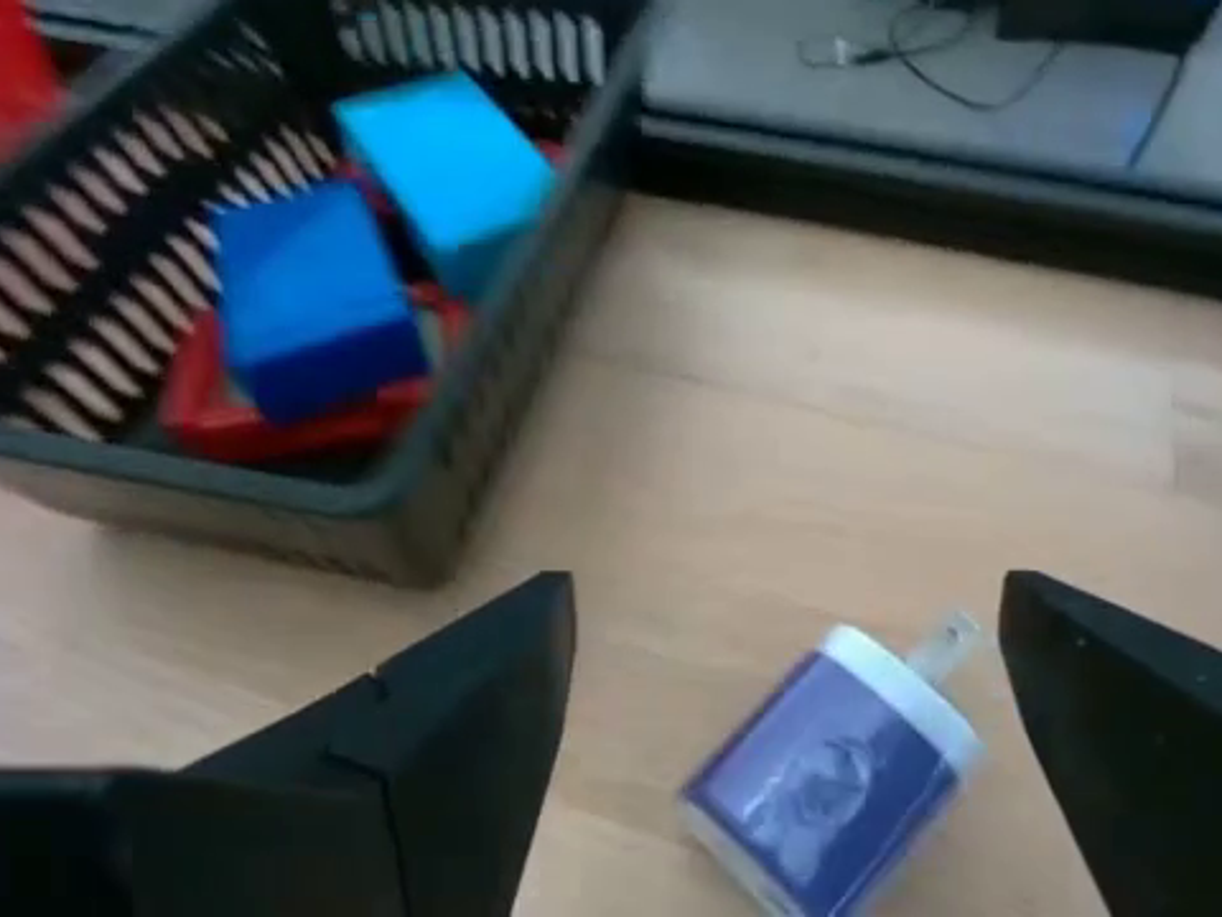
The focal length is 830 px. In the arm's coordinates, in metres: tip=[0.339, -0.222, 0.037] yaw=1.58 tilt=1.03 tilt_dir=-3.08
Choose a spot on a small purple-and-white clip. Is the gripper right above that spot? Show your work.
Small purple-and-white clip: at (836, 765)
Going straight down, the gripper lands at: (786, 659)
Offset right in the picture ≈ 0.006 m
Offset up in the picture ≈ -0.017 m
Picture right, in the arm's axes = (cos(yaw), sin(yaw)) = (cos(1.58), sin(1.58)) = (-0.009, 1.000)
Picture up, in the arm's axes = (-sin(yaw), cos(yaw)) = (-1.000, -0.009)
Move = offset right × picture right + offset up × picture up = 0.006 × (-0.009, 1.000) + (-0.017) × (-1.000, -0.009) = (0.017, 0.006) m
Target = tip + move = (0.339, -0.222) + (0.017, 0.006) = (0.356, -0.216) m
Length of the move = √(0.017² + 0.006²) = 0.018 m
Lined up (within 0.02 m)? 0.018 < 0.02, so yes
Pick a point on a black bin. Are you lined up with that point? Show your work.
Black bin: at (428, 490)
Going straight down, the gripper lands at: (786, 659)
Offset right in the picture ≈ -0.051 m
Offset up in the picture ≈ 0.018 m
Picture right, in the arm's axes = (cos(yaw), sin(yaw)) = (cos(1.58), sin(1.58)) = (-0.009, 1.000)
Picture up, in the arm's axes = (-sin(yaw), cos(yaw)) = (-1.000, -0.009)
Move = offset right × picture right + offset up × picture up = -0.051 × (-0.009, 1.000) + 0.018 × (-1.000, -0.009) = (-0.018, -0.051) m
Target = tip + move = (0.339, -0.222) + (-0.018, -0.051) = (0.321, -0.273) m
Length of the move = √((-0.018)² + (-0.051)²) = 0.054 m
Lined up (within 0.02 m)? 0.054 ≥ 0.02, so no
